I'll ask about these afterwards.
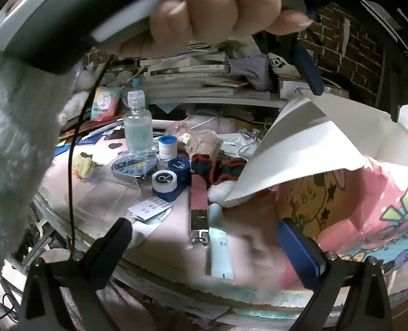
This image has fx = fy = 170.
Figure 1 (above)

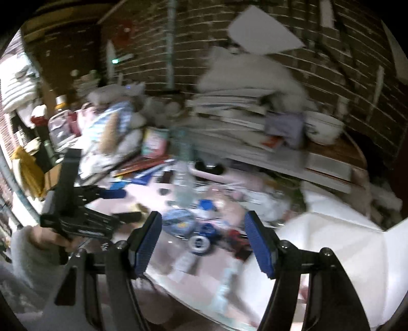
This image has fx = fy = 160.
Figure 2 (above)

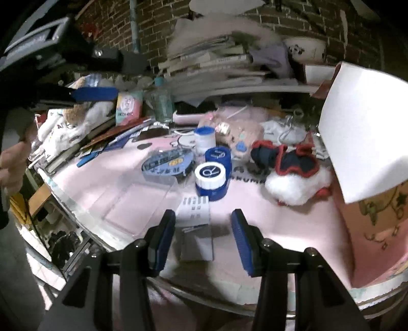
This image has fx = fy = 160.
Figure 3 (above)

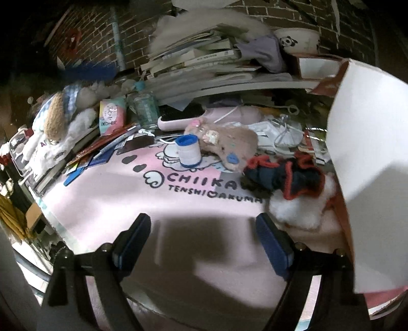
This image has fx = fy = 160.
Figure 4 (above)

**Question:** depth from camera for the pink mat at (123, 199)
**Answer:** 17.5 cm.

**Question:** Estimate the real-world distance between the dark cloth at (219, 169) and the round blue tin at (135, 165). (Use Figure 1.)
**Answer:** 11.7 cm.

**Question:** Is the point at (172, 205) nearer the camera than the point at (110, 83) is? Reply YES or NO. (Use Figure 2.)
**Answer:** YES.

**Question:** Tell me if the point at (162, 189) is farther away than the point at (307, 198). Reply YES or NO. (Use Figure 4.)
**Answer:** YES.

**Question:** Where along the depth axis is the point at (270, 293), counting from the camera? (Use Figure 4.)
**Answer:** 7.9 cm.

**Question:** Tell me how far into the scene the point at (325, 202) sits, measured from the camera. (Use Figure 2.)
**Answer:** 17.1 cm.

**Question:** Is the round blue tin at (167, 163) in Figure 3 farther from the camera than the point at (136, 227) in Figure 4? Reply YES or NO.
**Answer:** YES.

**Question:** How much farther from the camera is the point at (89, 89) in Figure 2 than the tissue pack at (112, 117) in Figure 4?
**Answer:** 61.7 cm.

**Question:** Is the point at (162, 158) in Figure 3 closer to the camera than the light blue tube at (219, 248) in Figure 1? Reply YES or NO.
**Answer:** NO.

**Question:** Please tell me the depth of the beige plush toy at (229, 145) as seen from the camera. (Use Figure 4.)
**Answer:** 18.1 cm.

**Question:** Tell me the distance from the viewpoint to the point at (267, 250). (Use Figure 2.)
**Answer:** 7.3 cm.

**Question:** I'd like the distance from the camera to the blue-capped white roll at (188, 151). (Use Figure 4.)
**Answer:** 18.7 cm.

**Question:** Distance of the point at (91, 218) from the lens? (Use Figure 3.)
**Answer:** 14.3 cm.

